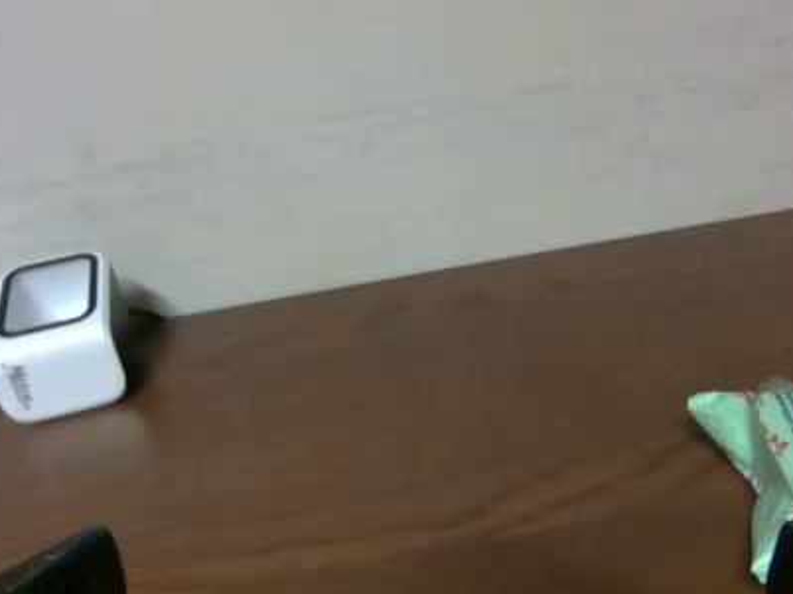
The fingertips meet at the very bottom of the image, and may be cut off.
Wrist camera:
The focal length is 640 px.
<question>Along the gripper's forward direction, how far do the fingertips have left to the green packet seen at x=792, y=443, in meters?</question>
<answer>0.18m</answer>
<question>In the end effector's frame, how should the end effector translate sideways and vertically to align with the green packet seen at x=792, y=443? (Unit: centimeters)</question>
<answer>right 16cm; down 9cm</answer>
